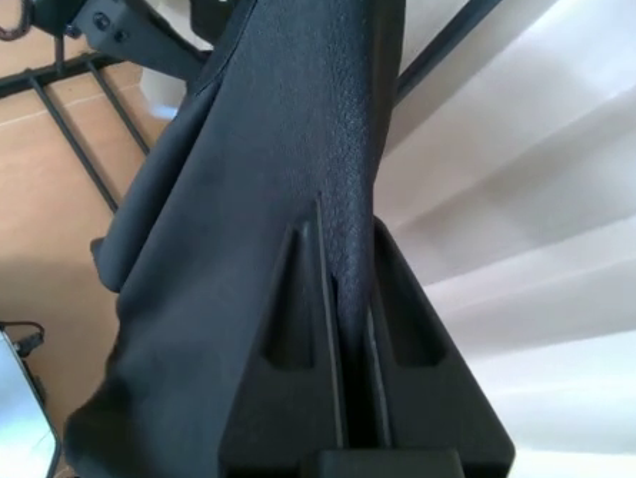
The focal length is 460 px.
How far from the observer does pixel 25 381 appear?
77.8 centimetres

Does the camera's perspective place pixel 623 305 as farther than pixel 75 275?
No

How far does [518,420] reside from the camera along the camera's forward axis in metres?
0.877

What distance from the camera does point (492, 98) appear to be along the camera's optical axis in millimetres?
639

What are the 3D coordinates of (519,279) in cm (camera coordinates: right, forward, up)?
(32.1, 74.5, -6.5)

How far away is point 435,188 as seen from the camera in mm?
792

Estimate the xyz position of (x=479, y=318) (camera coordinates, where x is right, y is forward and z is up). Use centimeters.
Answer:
(29.2, 84.5, -14.4)

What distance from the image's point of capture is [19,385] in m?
0.773

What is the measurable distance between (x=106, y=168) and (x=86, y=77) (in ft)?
0.914

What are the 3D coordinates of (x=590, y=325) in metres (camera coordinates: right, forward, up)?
(0.399, 0.684, -0.127)

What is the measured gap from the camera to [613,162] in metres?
0.568

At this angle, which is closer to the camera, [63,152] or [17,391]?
[17,391]

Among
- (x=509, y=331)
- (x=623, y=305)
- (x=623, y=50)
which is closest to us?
(x=623, y=50)

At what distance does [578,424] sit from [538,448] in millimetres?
128

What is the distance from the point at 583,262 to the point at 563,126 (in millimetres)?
193

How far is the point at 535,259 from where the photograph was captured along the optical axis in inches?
27.82

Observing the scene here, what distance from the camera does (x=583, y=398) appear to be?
29.41 inches

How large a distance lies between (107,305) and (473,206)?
0.860 m

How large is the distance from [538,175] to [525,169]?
0.019 m

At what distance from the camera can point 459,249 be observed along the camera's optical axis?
81.3 centimetres

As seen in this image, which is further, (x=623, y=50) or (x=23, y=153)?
(x=23, y=153)

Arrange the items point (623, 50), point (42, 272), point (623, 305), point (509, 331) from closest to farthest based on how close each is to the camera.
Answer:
point (623, 50) → point (623, 305) → point (509, 331) → point (42, 272)

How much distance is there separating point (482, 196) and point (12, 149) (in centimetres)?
109.1
